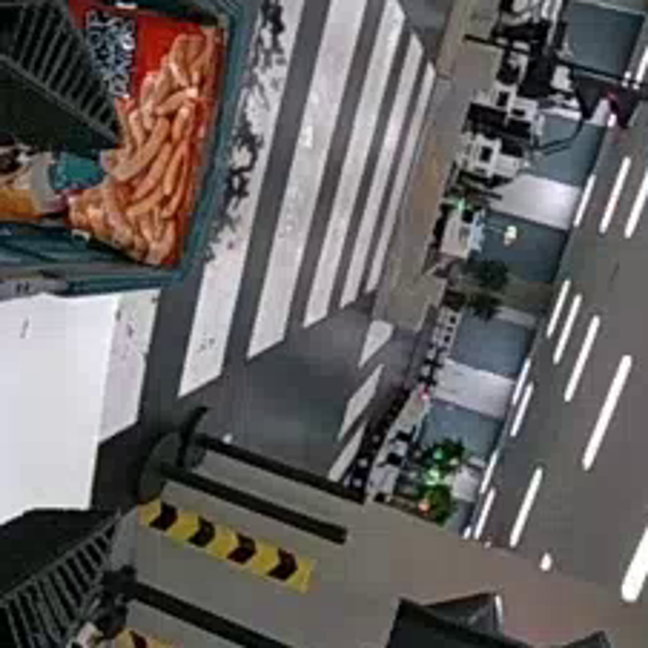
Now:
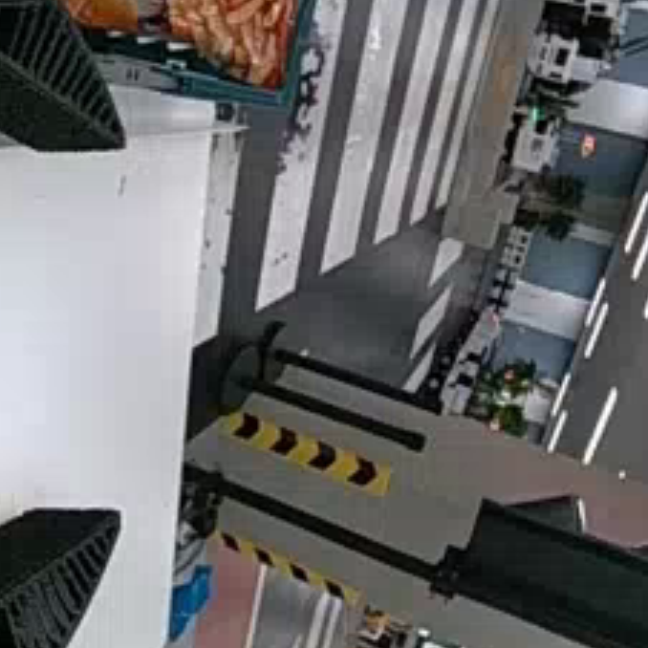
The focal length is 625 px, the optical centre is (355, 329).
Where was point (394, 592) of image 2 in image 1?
out of view
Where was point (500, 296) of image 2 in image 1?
[429, 375]
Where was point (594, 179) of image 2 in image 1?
[518, 264]
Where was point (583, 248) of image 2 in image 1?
[508, 329]
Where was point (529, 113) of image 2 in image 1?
[455, 203]
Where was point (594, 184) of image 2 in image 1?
[518, 270]
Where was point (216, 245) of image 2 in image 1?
[139, 333]
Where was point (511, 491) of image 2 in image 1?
[431, 587]
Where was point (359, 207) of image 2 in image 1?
[289, 293]
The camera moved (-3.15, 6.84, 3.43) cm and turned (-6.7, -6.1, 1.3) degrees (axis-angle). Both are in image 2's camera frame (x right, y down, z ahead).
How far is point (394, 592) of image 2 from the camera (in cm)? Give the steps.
Same point in image 1: out of view, so can't triangulate
Depth by eye ≈ 275.8 cm
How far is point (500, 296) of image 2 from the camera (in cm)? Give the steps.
Same point in image 1: (429, 375)
Lens distortion: small
Without the rotation = (429, 375) rotated by (6.7, 6.1, -1.3) degrees = (498, 299)
Disparity in y = 299 - 296 = 3 px, too small to triangulate
Depth by eye ≈ 1530.5 cm
